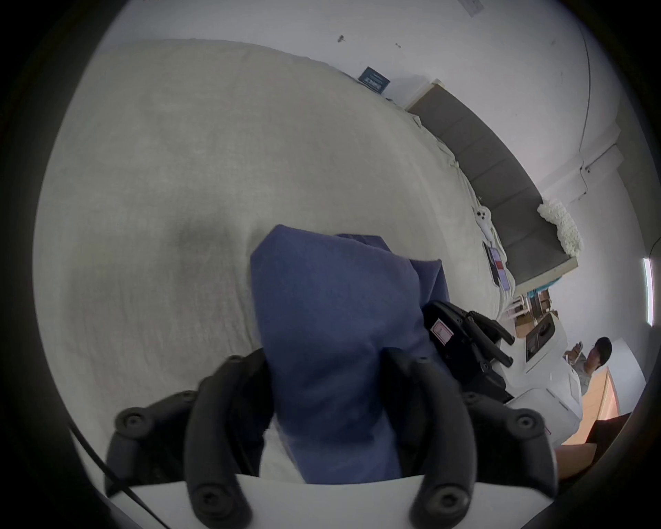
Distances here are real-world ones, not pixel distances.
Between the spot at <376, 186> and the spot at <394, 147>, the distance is 21 cm.
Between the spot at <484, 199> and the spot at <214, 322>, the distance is 95 cm.
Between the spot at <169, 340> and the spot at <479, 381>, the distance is 22 cm.
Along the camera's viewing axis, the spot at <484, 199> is 63 cm out.
